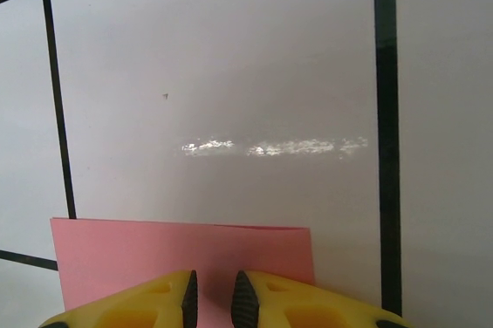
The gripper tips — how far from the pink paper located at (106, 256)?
approximately 0.044 m
